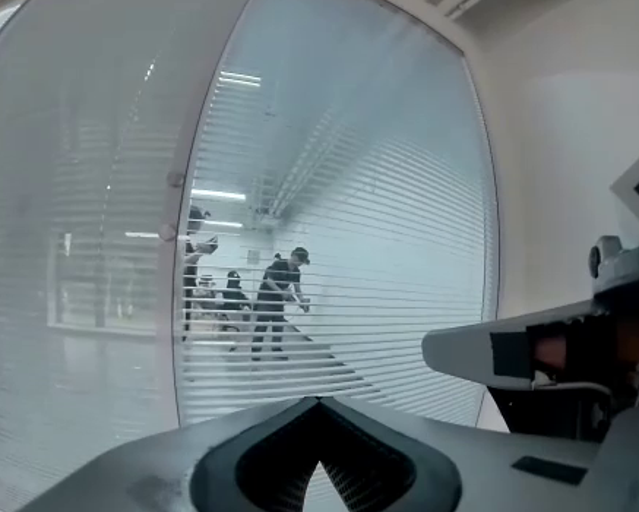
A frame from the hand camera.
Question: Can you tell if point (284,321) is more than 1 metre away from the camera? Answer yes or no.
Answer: No

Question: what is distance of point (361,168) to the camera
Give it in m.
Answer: 0.571 metres

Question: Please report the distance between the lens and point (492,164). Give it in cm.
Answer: 82.8 centimetres

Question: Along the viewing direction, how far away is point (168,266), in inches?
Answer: 14.8 inches

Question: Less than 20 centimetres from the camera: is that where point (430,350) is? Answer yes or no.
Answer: Yes

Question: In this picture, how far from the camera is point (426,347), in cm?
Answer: 14.6 centimetres

